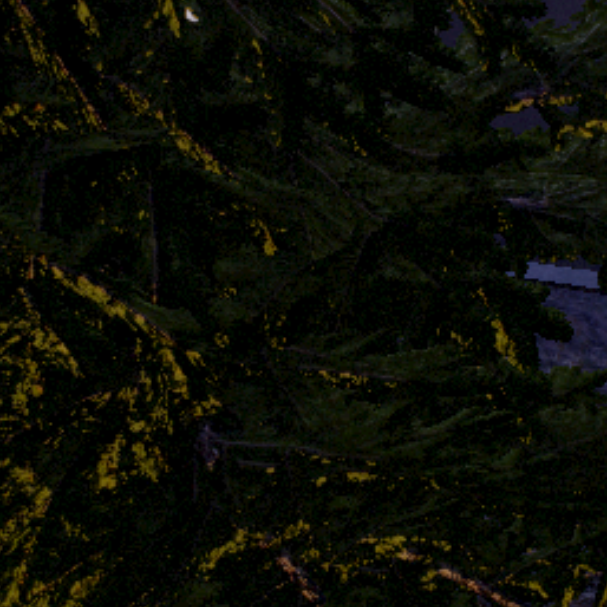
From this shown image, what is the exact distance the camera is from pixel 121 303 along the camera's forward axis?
7.12 feet

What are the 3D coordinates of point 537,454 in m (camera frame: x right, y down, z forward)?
(1.08, 0.70, 3.33)

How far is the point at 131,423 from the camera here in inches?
86.1

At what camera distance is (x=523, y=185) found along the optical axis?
283 centimetres

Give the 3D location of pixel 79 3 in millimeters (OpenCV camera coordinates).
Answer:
(-662, -894, 2423)

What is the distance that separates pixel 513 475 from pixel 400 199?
120 centimetres

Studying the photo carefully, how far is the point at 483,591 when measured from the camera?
5.19ft

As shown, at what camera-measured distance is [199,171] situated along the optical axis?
2.53 m

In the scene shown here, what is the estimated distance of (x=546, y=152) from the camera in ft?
12.5

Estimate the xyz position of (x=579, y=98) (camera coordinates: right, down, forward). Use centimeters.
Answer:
(116, -84, 310)

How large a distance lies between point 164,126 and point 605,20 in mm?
2044

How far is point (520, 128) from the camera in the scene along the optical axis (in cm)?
580

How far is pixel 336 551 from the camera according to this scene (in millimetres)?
1371

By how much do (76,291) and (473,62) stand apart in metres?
2.38

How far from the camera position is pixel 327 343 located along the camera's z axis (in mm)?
2266

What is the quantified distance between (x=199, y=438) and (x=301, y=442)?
1.05 feet
